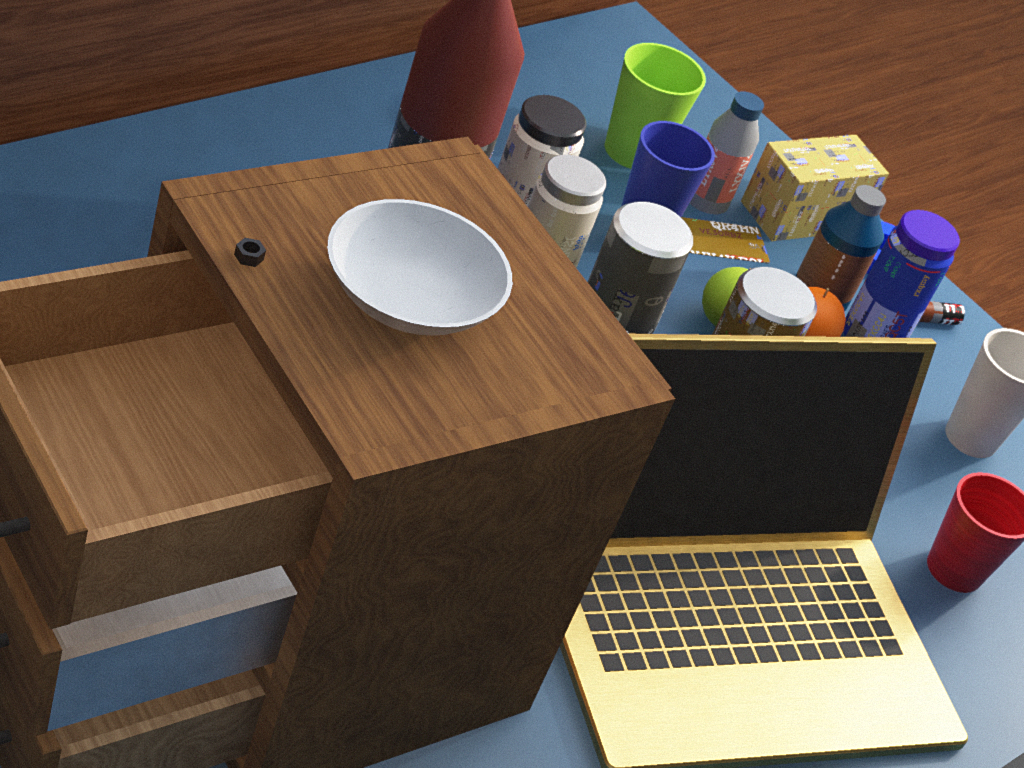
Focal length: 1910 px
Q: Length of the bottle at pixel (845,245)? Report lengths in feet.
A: 0.4
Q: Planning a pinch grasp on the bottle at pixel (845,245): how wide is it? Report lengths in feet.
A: 0.2
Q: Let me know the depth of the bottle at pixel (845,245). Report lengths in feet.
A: 5.9
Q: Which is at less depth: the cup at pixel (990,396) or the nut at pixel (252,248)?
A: nut
